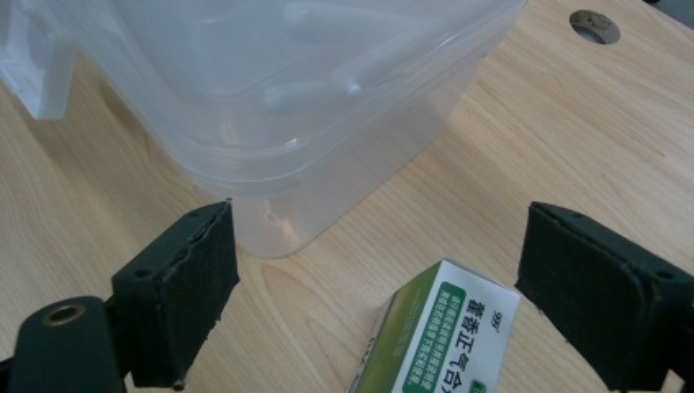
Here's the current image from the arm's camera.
Quick one: depth of point (506, 53)? (Unit: centimeters)
Answer:
31.0 centimeters
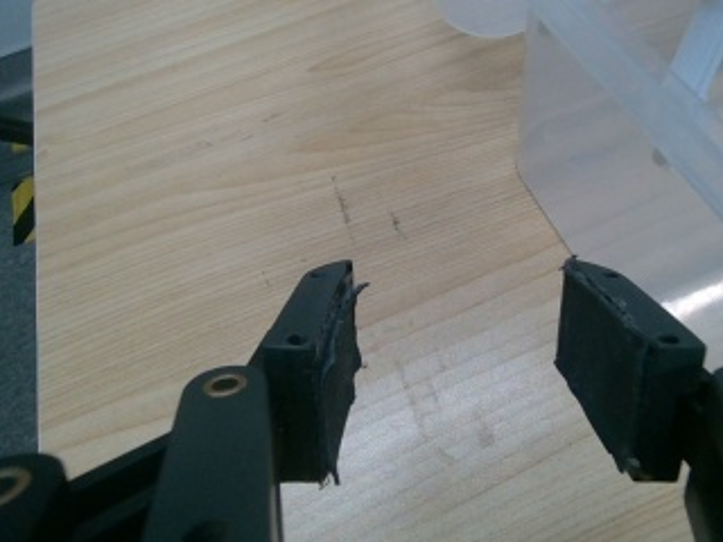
Quick one: depth of point (638, 389)? (Unit: centimeters)
Answer:
7.0 centimeters
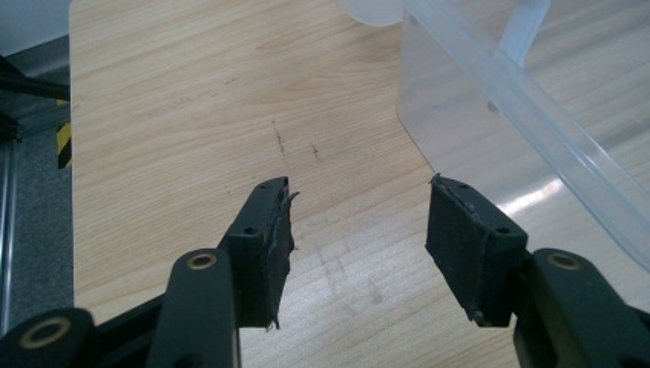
Quick one: depth of point (456, 28)? (Unit: centimeters)
Answer:
12.8 centimeters
